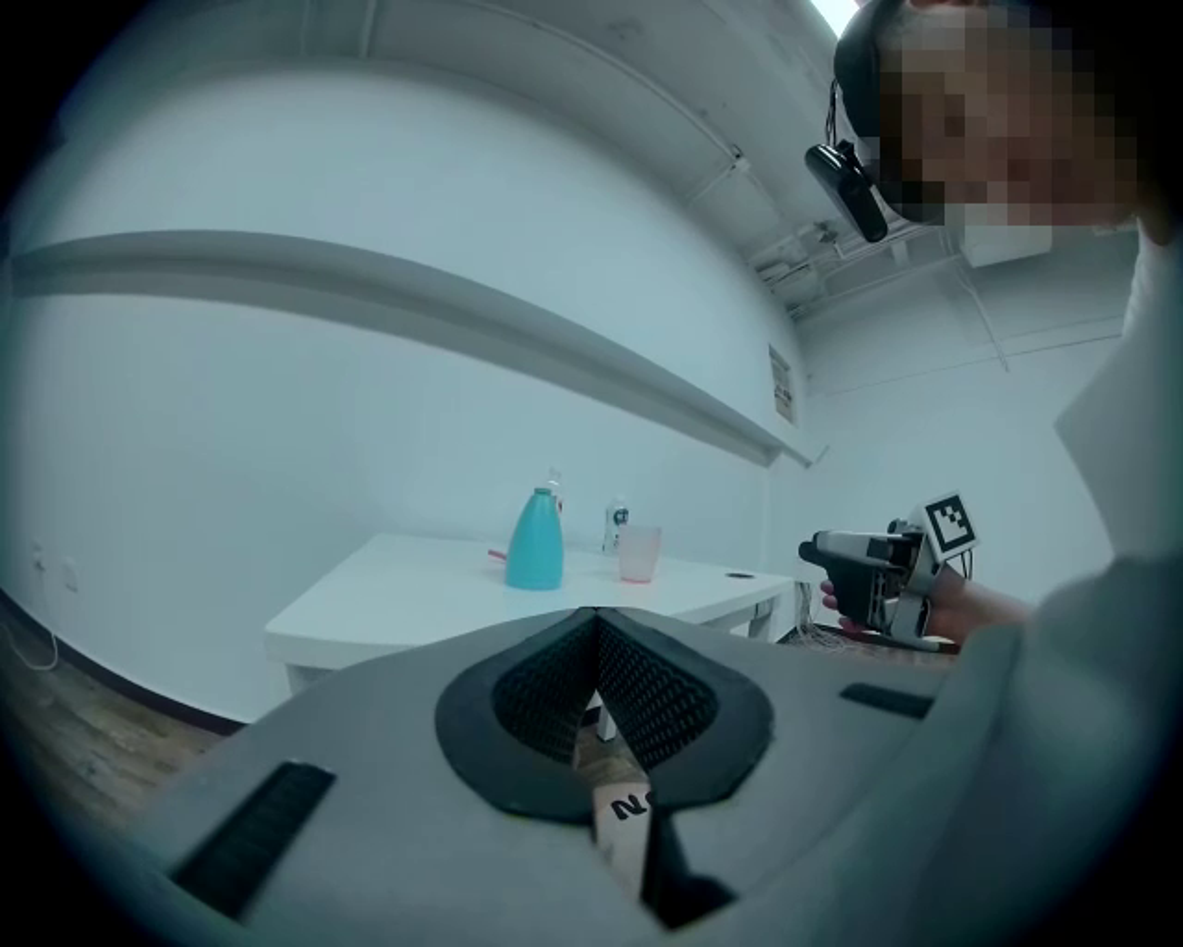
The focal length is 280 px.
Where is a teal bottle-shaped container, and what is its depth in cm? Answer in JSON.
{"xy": [533, 542], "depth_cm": 36.3}
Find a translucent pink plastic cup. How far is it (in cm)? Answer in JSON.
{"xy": [638, 553], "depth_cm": 45.9}
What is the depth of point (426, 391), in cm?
74.9
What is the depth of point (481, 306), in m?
0.790
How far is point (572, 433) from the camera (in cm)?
100.9
